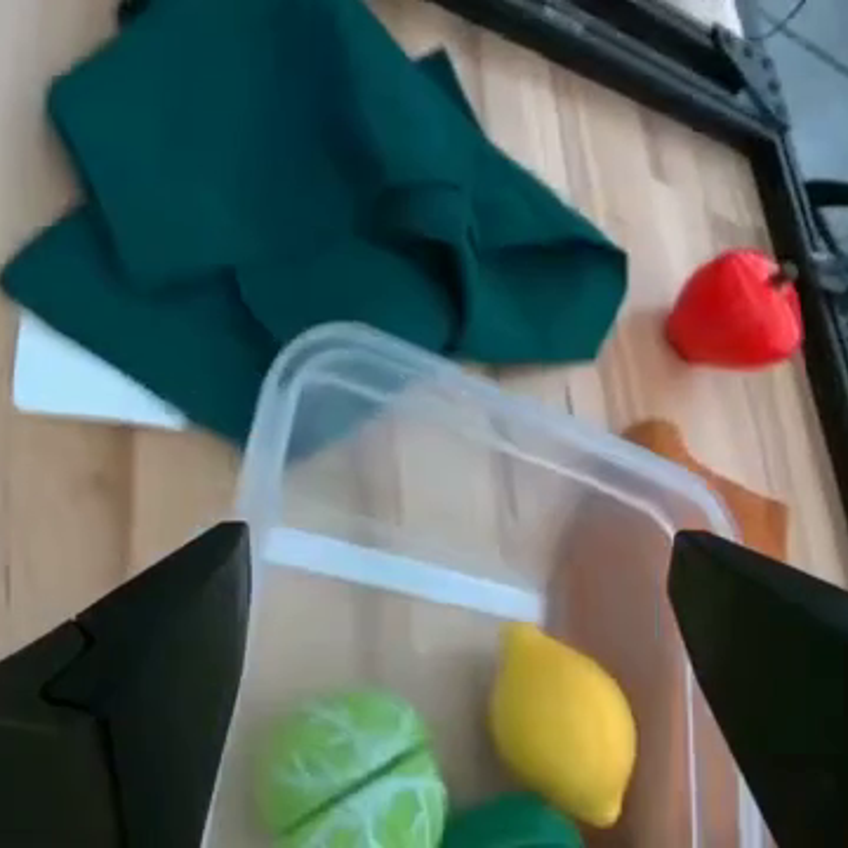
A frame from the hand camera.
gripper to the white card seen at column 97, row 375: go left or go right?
left

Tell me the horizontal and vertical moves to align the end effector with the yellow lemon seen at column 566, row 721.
right 4.3 cm, then down 10.6 cm

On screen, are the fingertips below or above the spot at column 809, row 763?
above

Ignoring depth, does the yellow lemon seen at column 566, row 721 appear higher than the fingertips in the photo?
no

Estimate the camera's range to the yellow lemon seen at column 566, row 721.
22.9 cm

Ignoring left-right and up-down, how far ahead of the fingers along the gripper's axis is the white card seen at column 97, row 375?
12.2 cm

